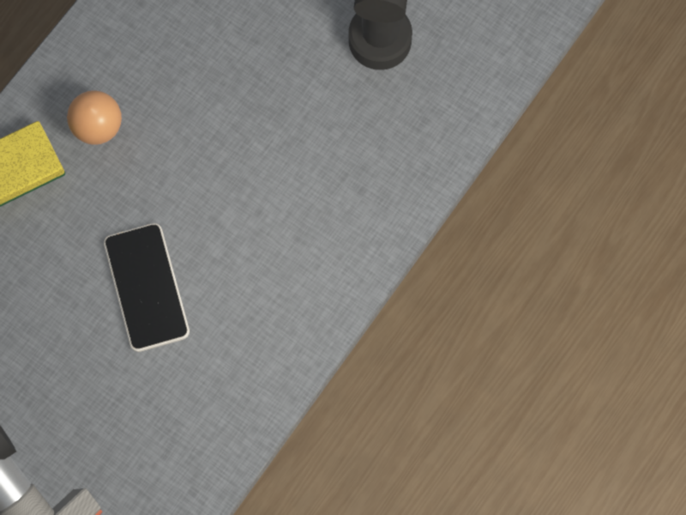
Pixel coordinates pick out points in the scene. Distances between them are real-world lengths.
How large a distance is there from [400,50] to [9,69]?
1175 mm

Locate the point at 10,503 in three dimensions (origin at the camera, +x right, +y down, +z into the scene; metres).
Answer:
(-0.348, 0.257, 1.654)

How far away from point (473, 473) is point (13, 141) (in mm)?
1113

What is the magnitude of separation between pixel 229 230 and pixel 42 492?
0.387m

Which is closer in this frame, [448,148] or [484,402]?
[448,148]

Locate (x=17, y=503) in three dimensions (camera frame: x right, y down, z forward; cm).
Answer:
(-34.1, 25.7, 165.5)

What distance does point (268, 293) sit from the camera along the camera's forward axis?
1.928 meters

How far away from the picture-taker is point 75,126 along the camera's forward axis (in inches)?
76.16

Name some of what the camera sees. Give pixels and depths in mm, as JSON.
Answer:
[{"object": "phone", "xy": [146, 287], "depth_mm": 1922}]

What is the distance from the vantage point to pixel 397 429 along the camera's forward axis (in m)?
2.737

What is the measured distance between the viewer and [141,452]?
1874 mm

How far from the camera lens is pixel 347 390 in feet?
9.042

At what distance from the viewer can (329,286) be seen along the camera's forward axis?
76.02 inches

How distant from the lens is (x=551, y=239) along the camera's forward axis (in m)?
2.832

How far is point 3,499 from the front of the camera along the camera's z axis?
165.3 cm

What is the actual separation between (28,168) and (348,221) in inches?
15.73

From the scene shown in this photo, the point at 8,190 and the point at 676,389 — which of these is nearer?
the point at 8,190
